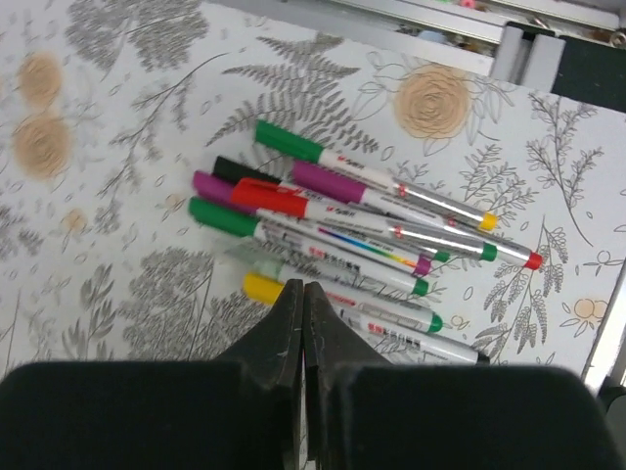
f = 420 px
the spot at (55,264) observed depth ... 26 centimeters
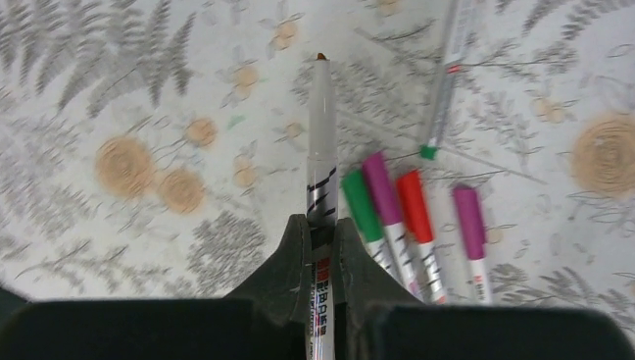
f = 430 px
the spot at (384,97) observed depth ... 24 centimeters
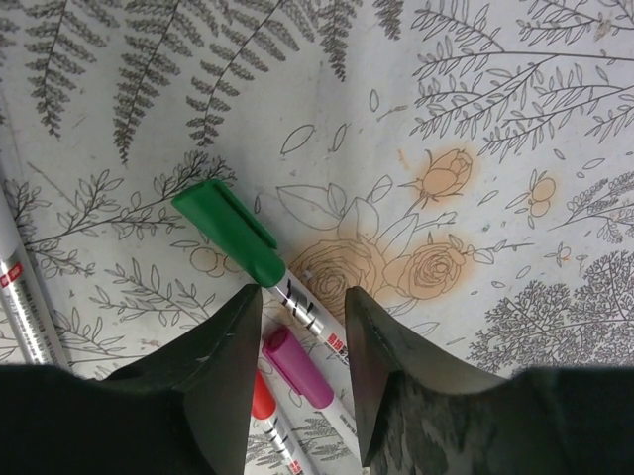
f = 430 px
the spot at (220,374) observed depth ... 8 centimeters
